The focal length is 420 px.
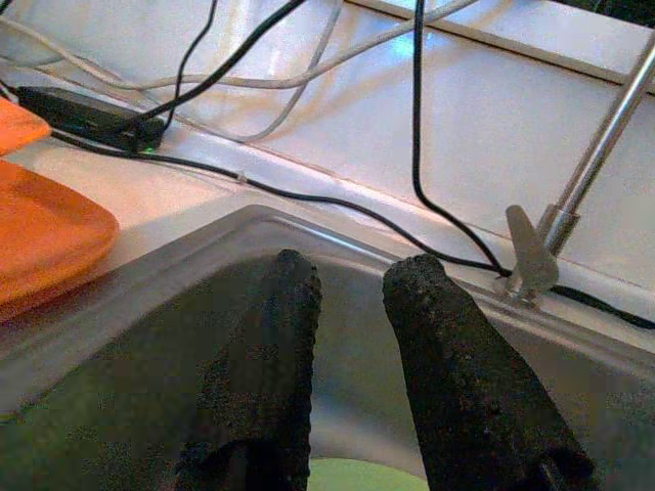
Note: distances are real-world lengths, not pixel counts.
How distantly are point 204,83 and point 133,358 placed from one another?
260 mm

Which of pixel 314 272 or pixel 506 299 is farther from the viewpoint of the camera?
pixel 506 299

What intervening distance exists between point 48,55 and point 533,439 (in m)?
0.596

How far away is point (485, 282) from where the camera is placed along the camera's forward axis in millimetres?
387

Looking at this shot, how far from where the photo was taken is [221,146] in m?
0.451

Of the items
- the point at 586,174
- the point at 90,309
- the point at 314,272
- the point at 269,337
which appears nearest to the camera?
the point at 269,337

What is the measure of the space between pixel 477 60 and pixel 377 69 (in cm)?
9.2

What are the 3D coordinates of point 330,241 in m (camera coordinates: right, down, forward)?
(0.004, 0.002, 0.369)

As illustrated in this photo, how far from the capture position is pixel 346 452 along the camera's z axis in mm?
367

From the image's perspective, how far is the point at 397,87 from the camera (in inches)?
15.60

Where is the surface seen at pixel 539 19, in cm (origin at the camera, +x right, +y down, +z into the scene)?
(17.9, -18.4, 34.0)

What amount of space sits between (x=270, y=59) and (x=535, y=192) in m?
0.296

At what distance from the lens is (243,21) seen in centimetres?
41.2

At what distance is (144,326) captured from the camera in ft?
0.694

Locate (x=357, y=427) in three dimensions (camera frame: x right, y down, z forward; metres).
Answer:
(0.030, 0.173, 0.377)

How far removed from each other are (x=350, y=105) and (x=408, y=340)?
1.196ft

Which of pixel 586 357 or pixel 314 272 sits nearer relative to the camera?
pixel 314 272

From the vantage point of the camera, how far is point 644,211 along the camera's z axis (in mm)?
384

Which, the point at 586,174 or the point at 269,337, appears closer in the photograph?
the point at 269,337

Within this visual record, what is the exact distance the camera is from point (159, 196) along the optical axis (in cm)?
35.5

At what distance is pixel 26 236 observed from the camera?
0.211 m

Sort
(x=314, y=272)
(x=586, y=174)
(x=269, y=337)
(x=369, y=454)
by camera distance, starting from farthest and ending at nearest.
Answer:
1. (x=369, y=454)
2. (x=586, y=174)
3. (x=314, y=272)
4. (x=269, y=337)

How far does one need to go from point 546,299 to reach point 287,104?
32.0cm
